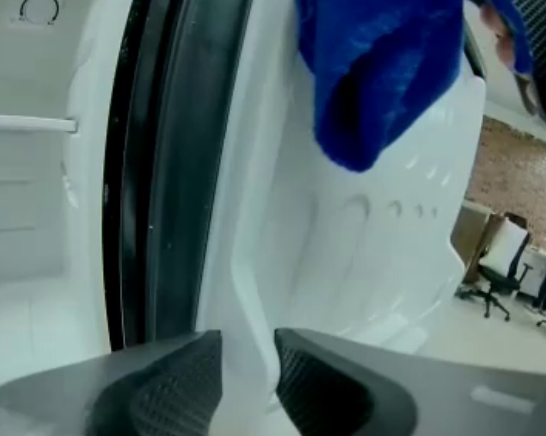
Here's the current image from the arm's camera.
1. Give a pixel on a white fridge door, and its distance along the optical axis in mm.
[355, 227], 167 millimeters
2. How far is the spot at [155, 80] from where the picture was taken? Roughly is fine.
68 millimeters.
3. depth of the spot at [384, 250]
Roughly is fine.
206 millimeters.
